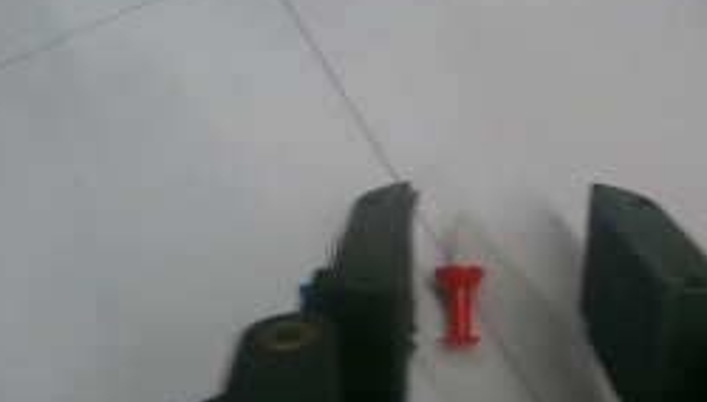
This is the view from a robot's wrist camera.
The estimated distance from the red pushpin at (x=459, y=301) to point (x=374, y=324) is 3.7 cm.
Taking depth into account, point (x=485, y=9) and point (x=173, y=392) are 9.9 cm apart.
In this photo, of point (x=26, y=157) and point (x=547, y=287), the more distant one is point (x=26, y=157).
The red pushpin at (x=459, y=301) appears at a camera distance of 10.4 cm.
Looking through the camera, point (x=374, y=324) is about 7.0 cm away.
